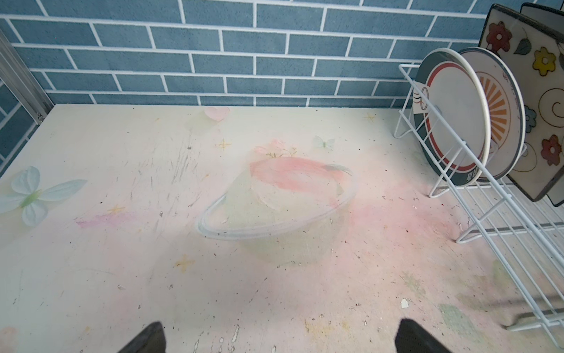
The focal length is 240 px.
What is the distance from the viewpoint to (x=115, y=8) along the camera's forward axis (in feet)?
1.287

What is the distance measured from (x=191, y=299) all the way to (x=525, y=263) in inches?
18.31

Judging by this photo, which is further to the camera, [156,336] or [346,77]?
[346,77]

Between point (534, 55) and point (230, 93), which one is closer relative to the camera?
point (534, 55)

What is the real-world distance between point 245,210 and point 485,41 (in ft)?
1.458

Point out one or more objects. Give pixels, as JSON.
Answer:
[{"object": "white wire dish rack", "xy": [536, 255]}, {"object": "clear bowl", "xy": [273, 211]}]

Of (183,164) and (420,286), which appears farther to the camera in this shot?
(183,164)

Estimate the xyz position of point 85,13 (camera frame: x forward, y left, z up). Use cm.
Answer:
(39.4, 31.6, 24.5)

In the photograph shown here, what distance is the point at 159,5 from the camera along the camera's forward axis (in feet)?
1.290

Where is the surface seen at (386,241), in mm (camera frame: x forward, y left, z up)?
(340, -152, -90)

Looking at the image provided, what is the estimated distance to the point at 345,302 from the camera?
0.285 meters

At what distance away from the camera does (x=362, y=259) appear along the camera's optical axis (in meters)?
0.321

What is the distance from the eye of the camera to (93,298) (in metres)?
0.265

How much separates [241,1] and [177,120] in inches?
8.81

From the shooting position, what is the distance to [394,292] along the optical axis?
0.297 m

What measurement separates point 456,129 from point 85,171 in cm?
57.1

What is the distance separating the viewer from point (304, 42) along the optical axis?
462 millimetres

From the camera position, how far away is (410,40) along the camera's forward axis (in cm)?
48.2
